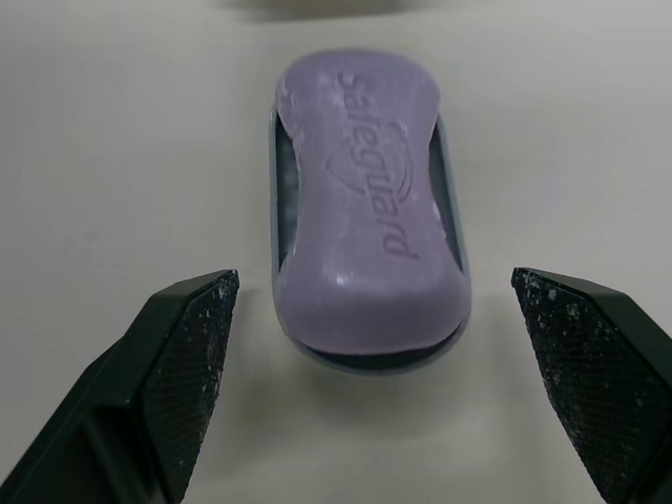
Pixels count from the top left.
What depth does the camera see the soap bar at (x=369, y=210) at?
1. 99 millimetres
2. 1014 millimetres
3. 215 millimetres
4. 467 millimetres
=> 1. 99 millimetres
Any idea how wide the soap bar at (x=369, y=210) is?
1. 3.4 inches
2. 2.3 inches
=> 2. 2.3 inches
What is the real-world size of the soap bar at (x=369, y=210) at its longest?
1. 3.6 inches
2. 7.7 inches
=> 1. 3.6 inches
